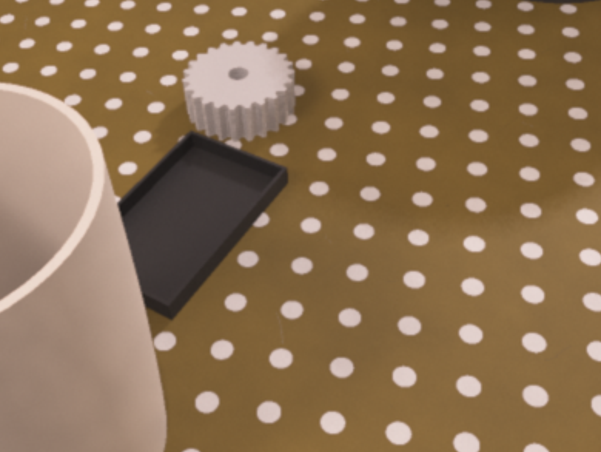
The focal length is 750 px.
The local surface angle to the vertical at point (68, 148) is 0°.
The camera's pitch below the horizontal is 47°.
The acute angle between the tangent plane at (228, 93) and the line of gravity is 90°.
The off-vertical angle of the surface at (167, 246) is 90°.
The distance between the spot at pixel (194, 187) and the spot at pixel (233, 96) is 4.9 cm.
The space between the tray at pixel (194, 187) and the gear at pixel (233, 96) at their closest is 0.9 cm.
